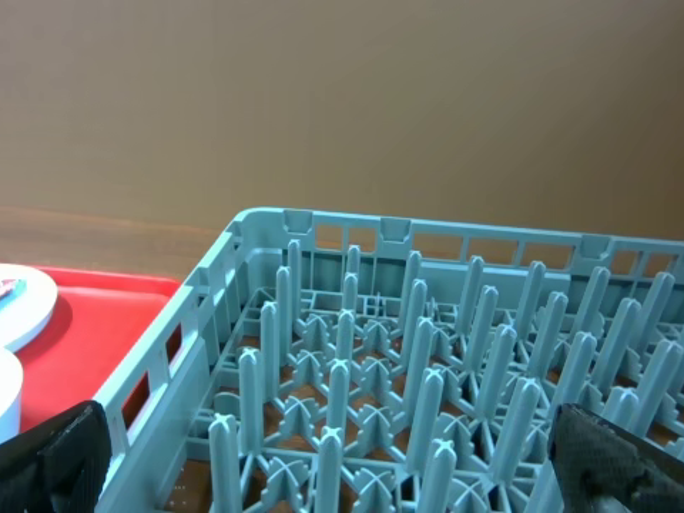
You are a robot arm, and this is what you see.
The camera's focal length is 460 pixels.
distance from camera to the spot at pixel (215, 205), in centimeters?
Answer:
63.2 cm.
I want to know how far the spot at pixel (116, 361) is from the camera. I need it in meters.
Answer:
0.386 m.
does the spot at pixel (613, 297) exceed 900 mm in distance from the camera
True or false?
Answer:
False.
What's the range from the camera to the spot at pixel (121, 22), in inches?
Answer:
21.5 in.
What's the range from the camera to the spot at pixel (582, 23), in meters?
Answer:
0.498 m.
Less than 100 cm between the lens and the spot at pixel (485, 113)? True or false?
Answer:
True.
